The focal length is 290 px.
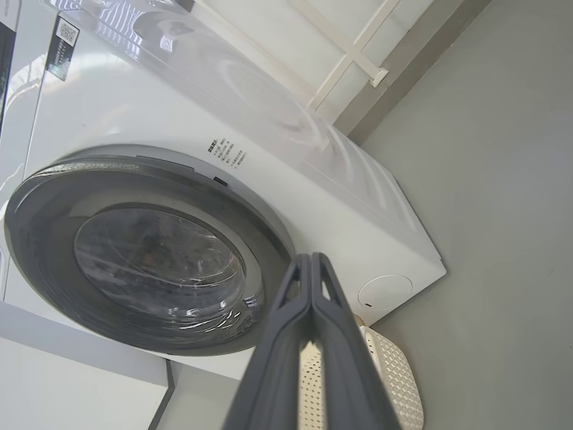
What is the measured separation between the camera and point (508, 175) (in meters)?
0.516

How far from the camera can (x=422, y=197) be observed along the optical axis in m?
0.686

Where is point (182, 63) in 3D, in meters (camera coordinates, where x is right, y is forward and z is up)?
(-0.132, 0.375, 0.193)

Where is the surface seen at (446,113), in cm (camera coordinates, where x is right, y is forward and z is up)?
(41.9, 74.6, 26.7)

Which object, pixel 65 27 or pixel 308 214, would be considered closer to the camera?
pixel 65 27

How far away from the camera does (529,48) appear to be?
59.9cm

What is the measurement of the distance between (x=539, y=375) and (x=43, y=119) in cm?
68.5

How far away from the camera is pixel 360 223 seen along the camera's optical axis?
0.434 meters

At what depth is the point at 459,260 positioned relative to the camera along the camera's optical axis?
52.7cm

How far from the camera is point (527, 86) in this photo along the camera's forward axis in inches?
22.13

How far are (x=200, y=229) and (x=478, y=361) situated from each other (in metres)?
0.458

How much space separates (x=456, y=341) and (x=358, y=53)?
0.912 meters

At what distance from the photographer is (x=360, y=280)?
514 mm

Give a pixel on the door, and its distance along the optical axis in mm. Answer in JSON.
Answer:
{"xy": [146, 262], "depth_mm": 511}

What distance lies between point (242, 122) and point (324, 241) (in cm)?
21.3

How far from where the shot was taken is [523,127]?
531 mm

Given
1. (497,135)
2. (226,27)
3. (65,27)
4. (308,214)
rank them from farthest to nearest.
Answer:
(226,27) > (497,135) > (308,214) > (65,27)

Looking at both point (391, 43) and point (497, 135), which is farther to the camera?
point (391, 43)
